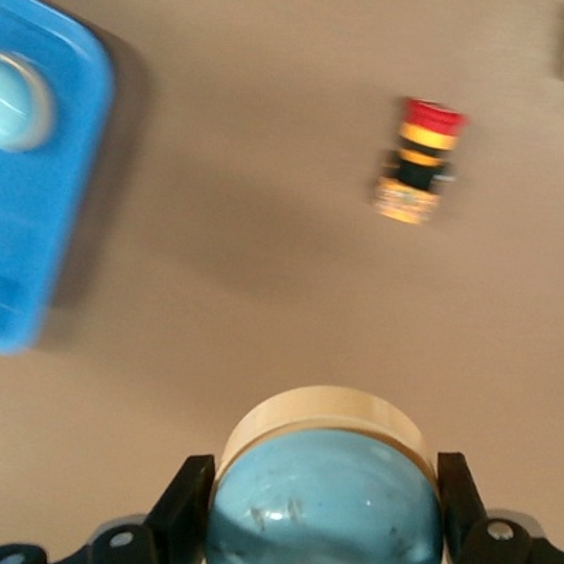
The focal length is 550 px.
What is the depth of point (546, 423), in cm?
44.1
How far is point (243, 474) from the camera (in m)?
0.125
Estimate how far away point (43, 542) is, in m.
0.534
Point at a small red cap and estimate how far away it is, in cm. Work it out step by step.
Location: (429, 115)
Edge pixels: (407, 108), (461, 125)
Apparent size = √((461 - 407)² + (125 - 108)²) = 57 px
True size ≈ 3.6 cm
Depth = focal length × true size / apparent size = 550 × 3.6 / 57 = 34.7 cm
